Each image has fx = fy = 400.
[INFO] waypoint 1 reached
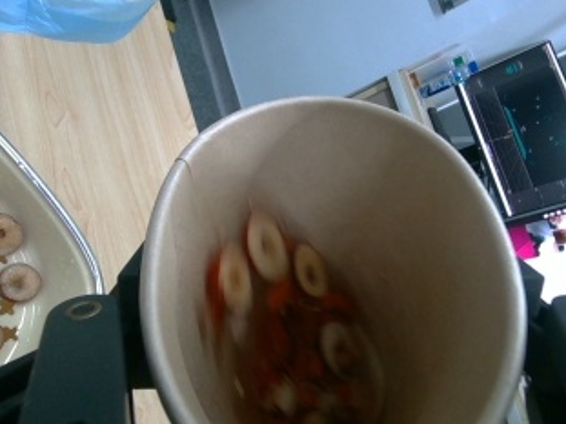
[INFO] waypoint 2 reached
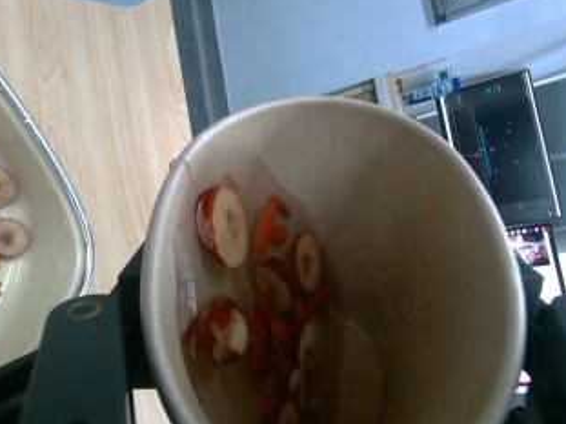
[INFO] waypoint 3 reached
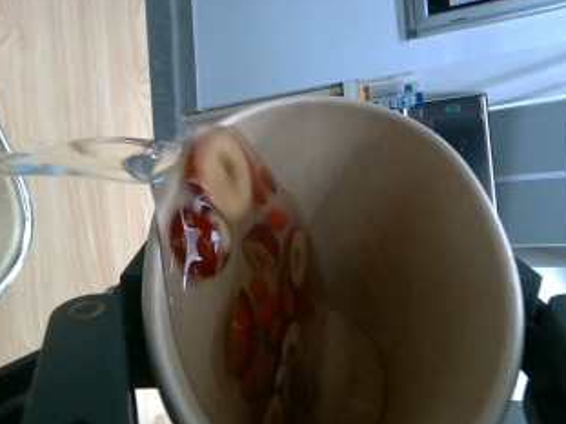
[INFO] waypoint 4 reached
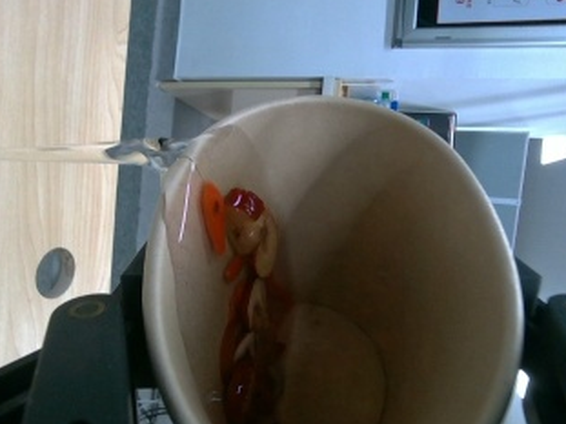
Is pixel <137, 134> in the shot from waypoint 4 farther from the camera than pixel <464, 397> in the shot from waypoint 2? Yes.
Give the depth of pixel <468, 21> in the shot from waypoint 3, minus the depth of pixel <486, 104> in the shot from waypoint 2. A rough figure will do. -35 centimetres.
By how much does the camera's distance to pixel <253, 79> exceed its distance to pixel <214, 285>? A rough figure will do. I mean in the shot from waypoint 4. 140 centimetres.
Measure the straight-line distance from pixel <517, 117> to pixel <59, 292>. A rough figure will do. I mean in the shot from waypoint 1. 178 centimetres.
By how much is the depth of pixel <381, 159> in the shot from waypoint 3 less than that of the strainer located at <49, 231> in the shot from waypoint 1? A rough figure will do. 6 centimetres.
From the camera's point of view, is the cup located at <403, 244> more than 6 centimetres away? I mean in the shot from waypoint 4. Yes.
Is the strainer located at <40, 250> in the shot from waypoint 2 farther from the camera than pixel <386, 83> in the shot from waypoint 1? No.
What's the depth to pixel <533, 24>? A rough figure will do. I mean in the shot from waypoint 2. 119 centimetres.
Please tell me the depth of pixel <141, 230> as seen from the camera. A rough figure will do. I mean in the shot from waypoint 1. 37 centimetres.
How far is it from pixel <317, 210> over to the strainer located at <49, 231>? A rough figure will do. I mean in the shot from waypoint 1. 13 centimetres.
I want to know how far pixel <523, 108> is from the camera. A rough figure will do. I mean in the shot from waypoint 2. 158 centimetres.
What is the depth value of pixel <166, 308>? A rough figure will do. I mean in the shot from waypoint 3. 8 centimetres.
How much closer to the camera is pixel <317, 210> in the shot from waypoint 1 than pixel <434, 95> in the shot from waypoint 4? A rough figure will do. 141 centimetres.
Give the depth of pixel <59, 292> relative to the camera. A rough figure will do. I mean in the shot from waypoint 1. 18 centimetres.
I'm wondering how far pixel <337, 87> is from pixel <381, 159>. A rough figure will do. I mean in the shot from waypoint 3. 141 centimetres.
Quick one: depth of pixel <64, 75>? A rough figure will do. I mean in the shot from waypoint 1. 35 centimetres.
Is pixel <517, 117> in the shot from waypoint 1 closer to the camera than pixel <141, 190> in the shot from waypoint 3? No.
